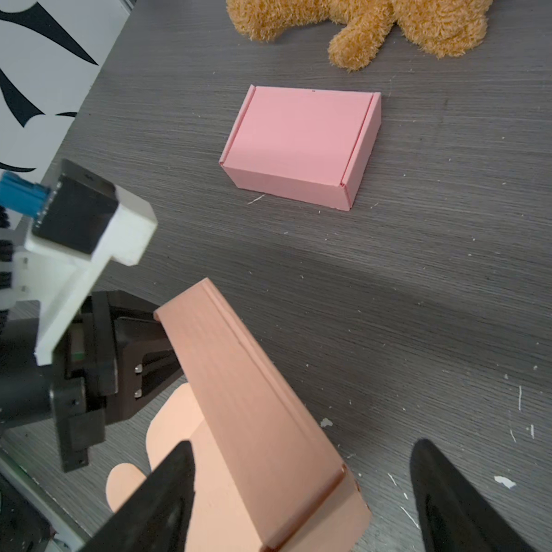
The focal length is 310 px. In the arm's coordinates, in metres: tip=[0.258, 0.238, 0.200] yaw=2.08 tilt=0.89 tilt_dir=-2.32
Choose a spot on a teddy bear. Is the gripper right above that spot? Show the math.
Teddy bear: at (445, 25)
Going straight down, the gripper lands at: (334, 441)
Gap right in the picture ≈ 0.102 m
Gap up in the picture ≈ 0.347 m
Picture right, in the arm's axes = (cos(yaw), sin(yaw)) = (cos(2.08), sin(2.08)) = (-0.487, 0.873)
Picture up, in the arm's axes = (-sin(yaw), cos(yaw)) = (-0.873, -0.487)
Move = gap right × picture right + gap up × picture up = 0.102 × (-0.487, 0.873) + 0.347 × (-0.873, -0.487) = (-0.353, -0.080) m
New position = tip + move = (0.258, 0.238) + (-0.353, -0.080) = (-0.095, 0.158) m
Length of the move = √((-0.353)² + (-0.080)²) = 0.362 m
Lined up (within 0.02 m)? 0.362 ≥ 0.02, so no
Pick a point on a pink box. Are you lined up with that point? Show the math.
Pink box: at (304, 135)
Going straight down, the gripper lands at: (334, 441)
Gap right in the picture ≈ -0.048 m
Gap up in the picture ≈ 0.257 m
Picture right, in the arm's axes = (cos(yaw), sin(yaw)) = (cos(2.08), sin(2.08)) = (-0.487, 0.873)
Picture up, in the arm's axes = (-sin(yaw), cos(yaw)) = (-0.873, -0.487)
Move = gap right × picture right + gap up × picture up = -0.048 × (-0.487, 0.873) + 0.257 × (-0.873, -0.487) = (-0.201, -0.167) m
New position = tip + move = (0.258, 0.238) + (-0.201, -0.167) = (0.057, 0.071) m
Length of the move = √((-0.201)² + (-0.167)²) = 0.261 m
Lined up (within 0.02 m)? 0.261 ≥ 0.02, so no
